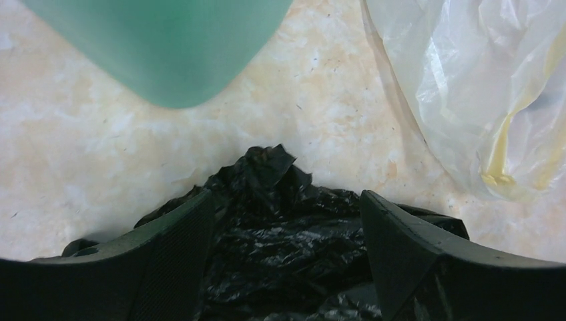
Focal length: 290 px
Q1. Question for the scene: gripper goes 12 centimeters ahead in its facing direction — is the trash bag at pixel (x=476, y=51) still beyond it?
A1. Yes

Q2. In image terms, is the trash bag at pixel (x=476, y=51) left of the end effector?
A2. No

